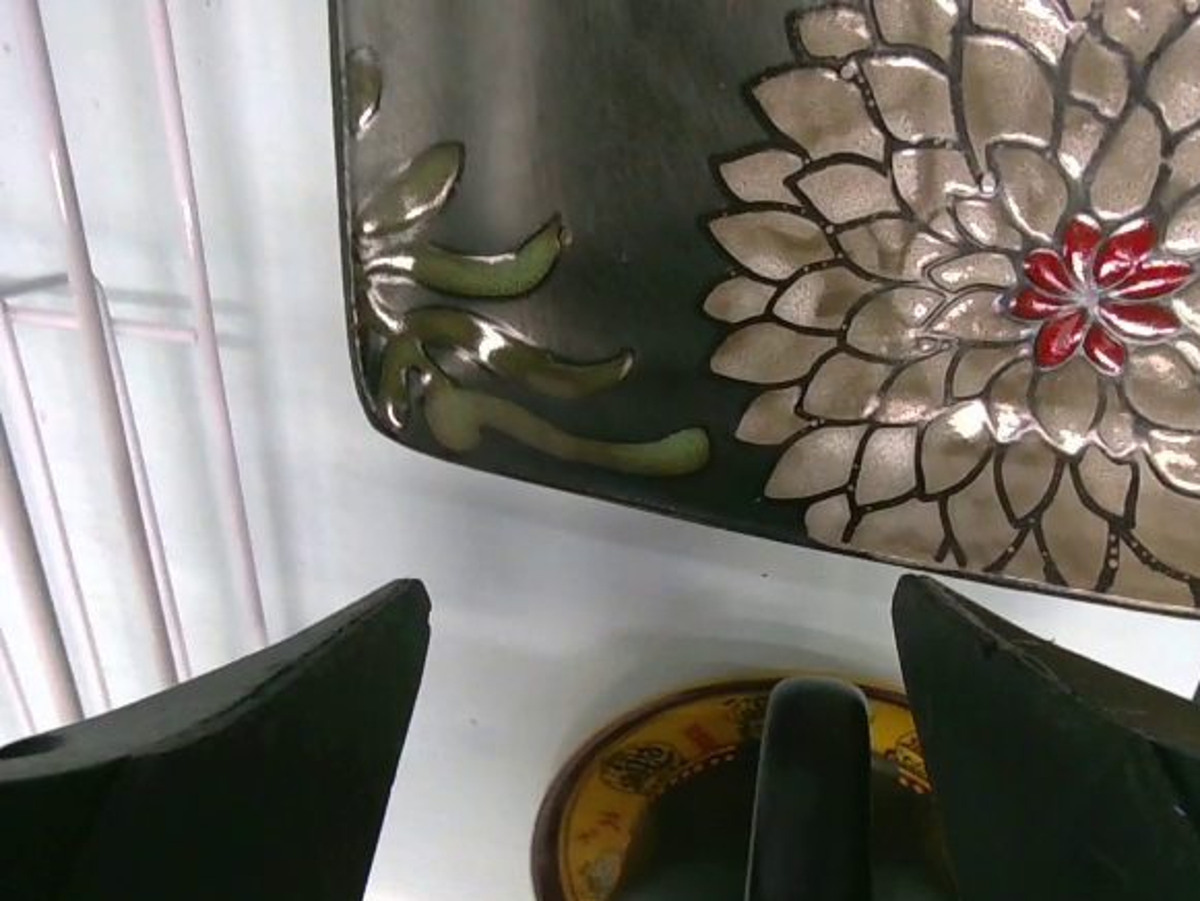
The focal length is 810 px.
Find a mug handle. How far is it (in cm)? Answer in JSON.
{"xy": [810, 858], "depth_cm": 13.2}
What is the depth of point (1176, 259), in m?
0.140
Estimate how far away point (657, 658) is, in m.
0.205
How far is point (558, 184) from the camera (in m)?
0.155
